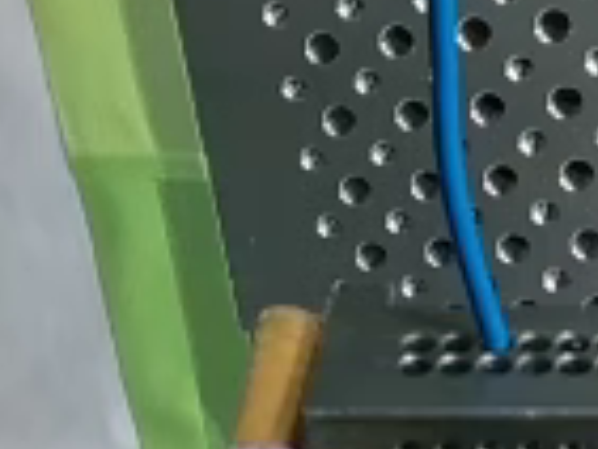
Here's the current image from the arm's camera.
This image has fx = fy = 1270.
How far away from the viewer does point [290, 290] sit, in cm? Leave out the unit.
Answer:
36.3
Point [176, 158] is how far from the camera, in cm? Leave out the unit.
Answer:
35.5
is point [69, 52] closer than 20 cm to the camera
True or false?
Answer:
False.
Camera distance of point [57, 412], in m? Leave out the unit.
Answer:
0.419
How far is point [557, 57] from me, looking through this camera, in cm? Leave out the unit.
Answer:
30.3
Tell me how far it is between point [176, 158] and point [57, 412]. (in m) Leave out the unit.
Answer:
0.107
